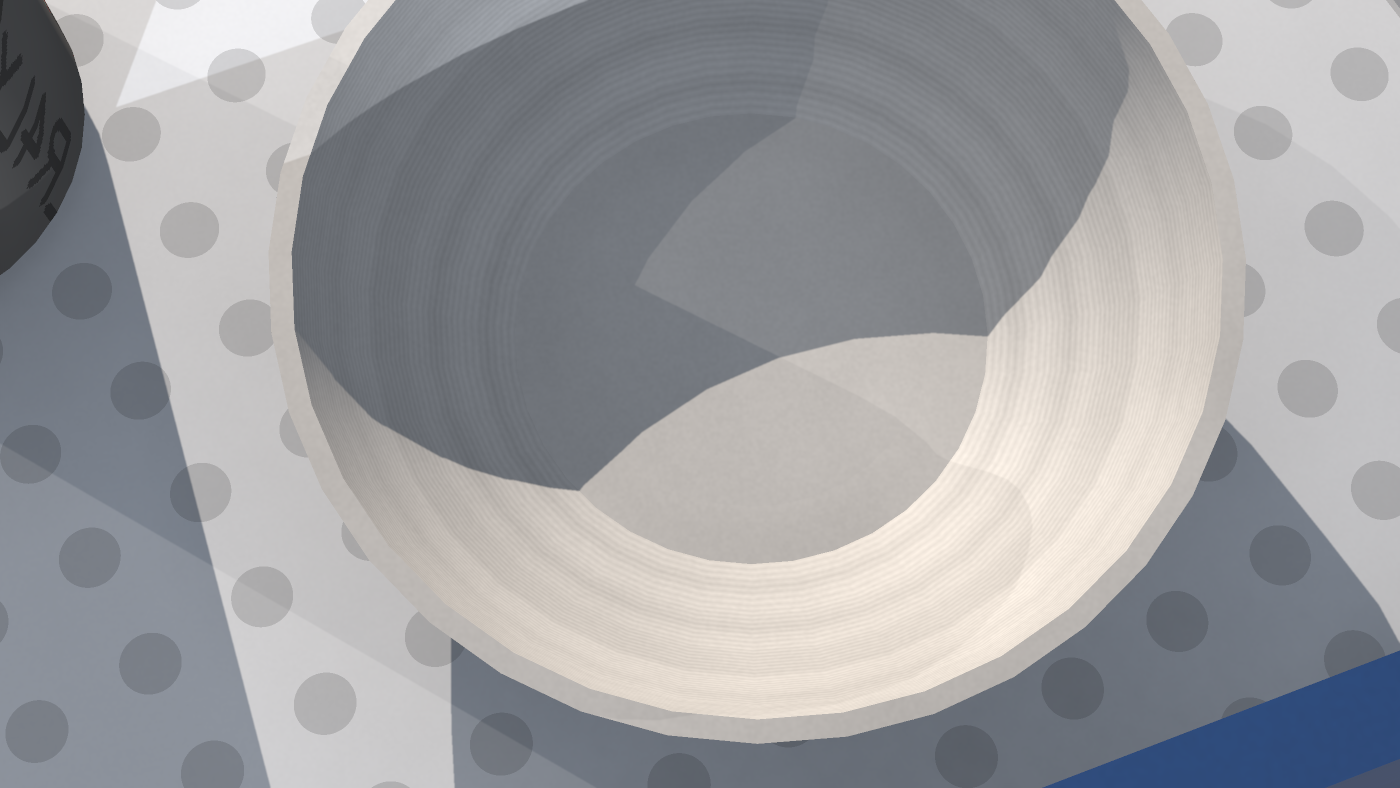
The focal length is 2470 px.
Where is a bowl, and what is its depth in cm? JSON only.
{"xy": [757, 337], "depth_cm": 35.2}
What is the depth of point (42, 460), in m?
0.35
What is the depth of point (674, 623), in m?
0.33
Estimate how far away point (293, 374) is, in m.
0.32
